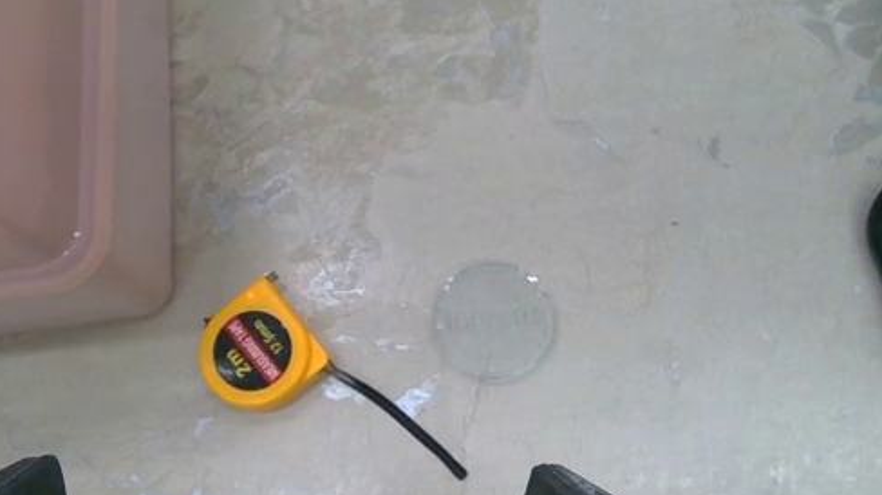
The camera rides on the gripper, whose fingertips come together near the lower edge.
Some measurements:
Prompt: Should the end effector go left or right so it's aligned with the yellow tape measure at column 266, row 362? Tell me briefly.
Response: Left, I think.

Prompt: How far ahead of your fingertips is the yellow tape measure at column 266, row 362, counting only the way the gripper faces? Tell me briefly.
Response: 17.0 cm more.

